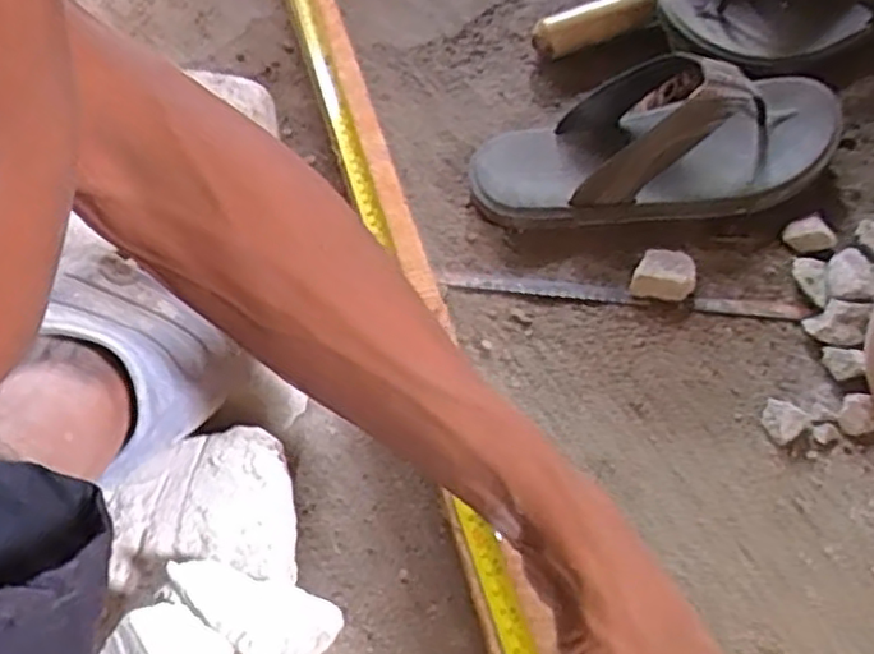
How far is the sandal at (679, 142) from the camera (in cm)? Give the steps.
Opposite edges: (477, 150), (841, 128)
True span ~ 26.0 cm
Span in the image = sqrt((841 - 477)**2 + (150 - 128)**2) = 365 px
Focal length ~ 840 px
Distance from the camera = focal length * true span / span in the image = 840 * 26.0 / 365 = 59.8 cm
